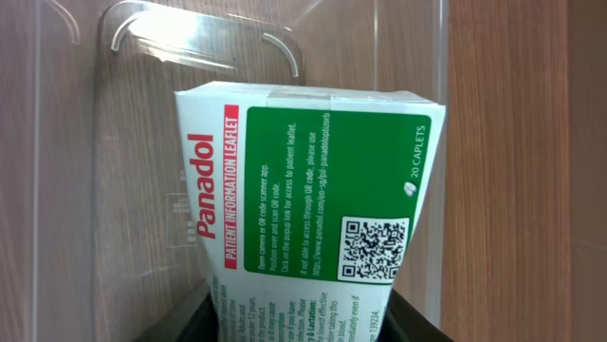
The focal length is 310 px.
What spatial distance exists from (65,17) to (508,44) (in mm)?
338

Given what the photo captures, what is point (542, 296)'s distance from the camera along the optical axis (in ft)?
1.05

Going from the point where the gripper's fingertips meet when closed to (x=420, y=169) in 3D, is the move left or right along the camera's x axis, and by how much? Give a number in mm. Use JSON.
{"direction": "right", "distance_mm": 22}

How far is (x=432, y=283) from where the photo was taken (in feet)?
0.83

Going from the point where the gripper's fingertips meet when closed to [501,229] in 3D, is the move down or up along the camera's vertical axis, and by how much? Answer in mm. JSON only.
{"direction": "down", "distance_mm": 21}

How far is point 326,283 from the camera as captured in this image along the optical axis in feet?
0.21

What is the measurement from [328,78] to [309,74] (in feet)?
0.05

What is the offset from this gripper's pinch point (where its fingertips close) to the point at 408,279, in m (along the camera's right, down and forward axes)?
(0.085, 0.051, 0.146)

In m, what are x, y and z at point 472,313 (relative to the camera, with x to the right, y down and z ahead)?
(0.156, 0.130, 0.276)

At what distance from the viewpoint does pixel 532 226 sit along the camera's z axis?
1.013ft

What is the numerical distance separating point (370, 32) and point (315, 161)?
0.19m

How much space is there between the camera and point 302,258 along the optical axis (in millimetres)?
63

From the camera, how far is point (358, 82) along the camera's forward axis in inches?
8.44

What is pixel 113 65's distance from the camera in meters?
0.15

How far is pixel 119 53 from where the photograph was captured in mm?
152

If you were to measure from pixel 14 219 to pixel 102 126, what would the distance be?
0.06m

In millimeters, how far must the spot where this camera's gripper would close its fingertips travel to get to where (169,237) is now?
100

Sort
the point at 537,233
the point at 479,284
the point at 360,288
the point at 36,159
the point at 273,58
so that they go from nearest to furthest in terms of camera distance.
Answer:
the point at 360,288 < the point at 36,159 < the point at 273,58 < the point at 479,284 < the point at 537,233

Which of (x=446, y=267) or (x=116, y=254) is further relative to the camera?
(x=446, y=267)

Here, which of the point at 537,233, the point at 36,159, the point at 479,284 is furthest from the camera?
the point at 537,233

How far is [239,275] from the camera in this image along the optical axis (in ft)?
0.22

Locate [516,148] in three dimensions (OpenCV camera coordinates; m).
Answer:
(0.208, -0.020, 0.294)

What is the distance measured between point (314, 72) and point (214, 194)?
0.507 feet

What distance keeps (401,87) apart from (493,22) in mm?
128

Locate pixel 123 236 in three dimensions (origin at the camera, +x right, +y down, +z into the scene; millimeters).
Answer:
(-90, 34, 156)

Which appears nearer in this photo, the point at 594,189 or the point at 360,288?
the point at 360,288

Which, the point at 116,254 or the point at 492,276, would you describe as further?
the point at 492,276
